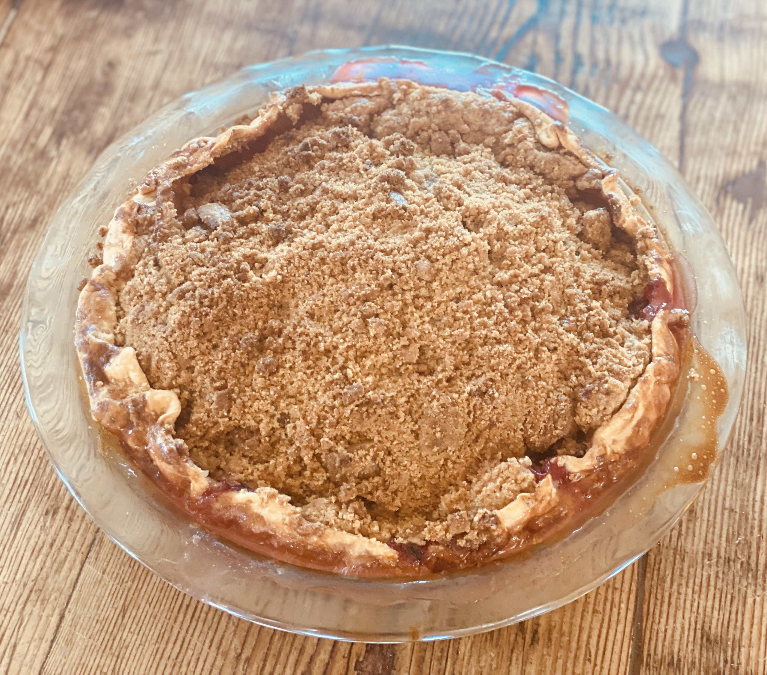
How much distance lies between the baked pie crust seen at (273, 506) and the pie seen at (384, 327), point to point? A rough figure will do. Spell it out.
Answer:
Three inches.
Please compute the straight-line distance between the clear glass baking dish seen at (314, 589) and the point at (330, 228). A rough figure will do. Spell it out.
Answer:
Five inches.
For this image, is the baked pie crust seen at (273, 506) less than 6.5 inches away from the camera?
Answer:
Nope.
